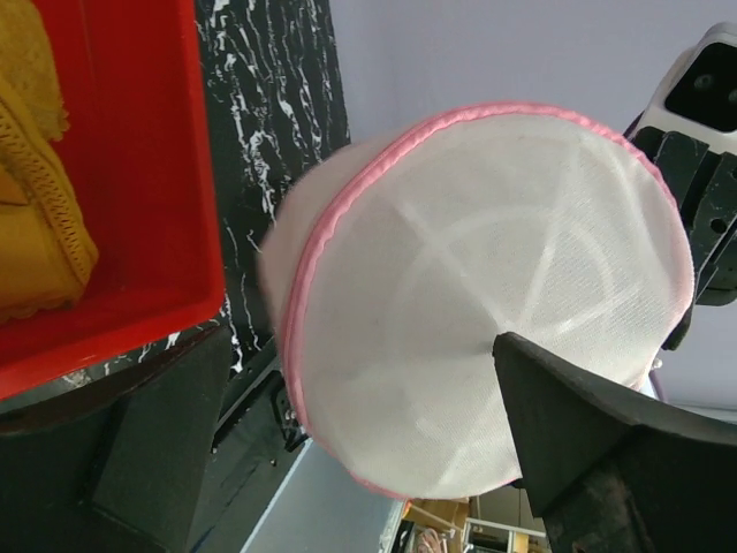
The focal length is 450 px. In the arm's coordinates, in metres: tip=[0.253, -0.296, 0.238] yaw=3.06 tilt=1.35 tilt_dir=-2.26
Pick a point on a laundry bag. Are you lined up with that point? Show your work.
Laundry bag: at (462, 229)
Going straight down, the gripper lands at: (364, 339)
Gap right in the picture ~ 0.008 m
Gap up in the picture ~ 0.037 m
Picture right, in the arm's axes = (cos(yaw), sin(yaw)) = (cos(3.06), sin(3.06)) = (-0.997, 0.082)
Picture up, in the arm's axes = (-sin(yaw), cos(yaw)) = (-0.082, -0.997)
Move = gap right * picture right + gap up * picture up = 0.008 * (-0.997, 0.082) + 0.037 * (-0.082, -0.997) = (-0.011, -0.036) m
Goal = tip + move = (0.253, -0.296) + (-0.011, -0.036) = (0.242, -0.332) m
Length of the move = sqrt((-0.011)**2 + (-0.036)**2) = 0.038 m
Lined up (within 0.02 m)? 0.038 >= 0.02, so no
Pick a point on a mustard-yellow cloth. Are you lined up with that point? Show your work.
Mustard-yellow cloth: at (47, 248)
Going straight down, the gripper lands at: (364, 339)
Gap right in the picture ~ 0.014 m (measured parallel to the ground, though from here the point appears left of the landing spot)
Gap up in the picture ~ 0.040 m
Picture right, in the arm's axes = (cos(yaw), sin(yaw)) = (cos(3.06), sin(3.06)) = (-0.997, 0.082)
Picture up, in the arm's axes = (-sin(yaw), cos(yaw)) = (-0.082, -0.997)
Move = gap right * picture right + gap up * picture up = 0.014 * (-0.997, 0.082) + 0.040 * (-0.082, -0.997) = (-0.017, -0.039) m
Goal = tip + move = (0.253, -0.296) + (-0.017, -0.039) = (0.236, -0.335) m
Length of the move = sqrt((-0.017)**2 + (-0.039)**2) = 0.043 m
Lined up (within 0.02 m)? 0.043 >= 0.02, so no
